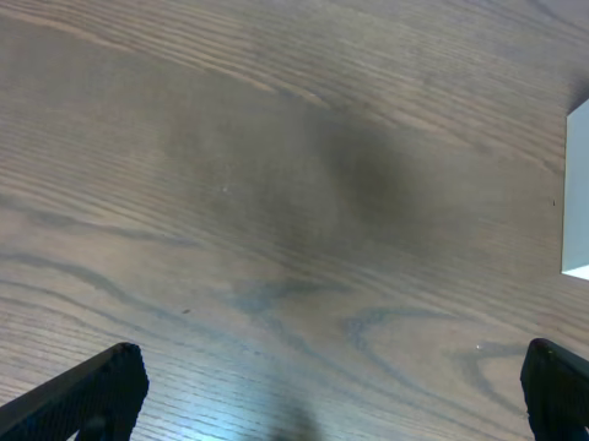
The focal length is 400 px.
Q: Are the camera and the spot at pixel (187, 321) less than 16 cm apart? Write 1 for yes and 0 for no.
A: 0
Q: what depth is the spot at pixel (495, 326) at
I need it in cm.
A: That's 35.7 cm.
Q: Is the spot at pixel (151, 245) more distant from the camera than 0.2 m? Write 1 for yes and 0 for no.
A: 1
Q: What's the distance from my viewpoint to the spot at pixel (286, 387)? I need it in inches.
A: Looks like 13.4 in.
